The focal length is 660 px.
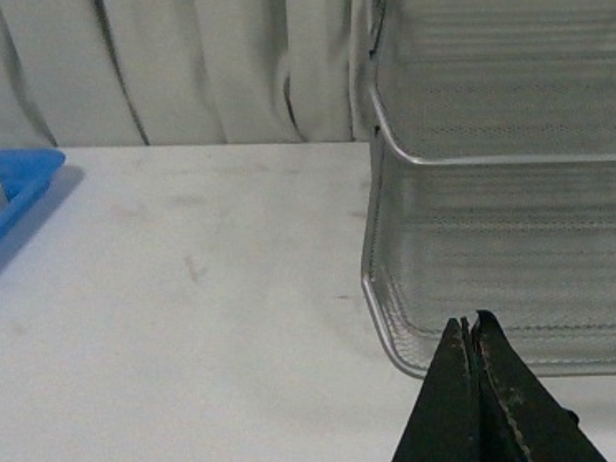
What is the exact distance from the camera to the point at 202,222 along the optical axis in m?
0.64

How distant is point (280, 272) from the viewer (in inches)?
22.21

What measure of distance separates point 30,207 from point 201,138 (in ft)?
0.61

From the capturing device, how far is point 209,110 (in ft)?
2.36

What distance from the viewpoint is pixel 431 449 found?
71mm

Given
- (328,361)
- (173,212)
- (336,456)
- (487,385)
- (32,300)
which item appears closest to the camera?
(487,385)

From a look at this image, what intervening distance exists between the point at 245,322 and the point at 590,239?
29.8cm

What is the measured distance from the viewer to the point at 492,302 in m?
0.50

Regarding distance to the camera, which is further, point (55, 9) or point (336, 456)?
point (55, 9)

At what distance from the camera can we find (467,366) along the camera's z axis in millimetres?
86

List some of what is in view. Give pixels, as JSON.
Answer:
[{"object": "rack", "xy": [587, 159]}]

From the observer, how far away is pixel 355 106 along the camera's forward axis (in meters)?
0.68

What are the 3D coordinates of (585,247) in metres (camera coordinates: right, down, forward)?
(0.236, 0.015, 0.541)

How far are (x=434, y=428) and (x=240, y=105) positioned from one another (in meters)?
0.65

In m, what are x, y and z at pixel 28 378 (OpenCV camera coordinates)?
(-0.195, 0.103, 0.498)

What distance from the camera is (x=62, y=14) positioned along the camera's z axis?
662 millimetres

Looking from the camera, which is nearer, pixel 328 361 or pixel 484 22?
pixel 328 361

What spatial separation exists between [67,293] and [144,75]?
247 millimetres
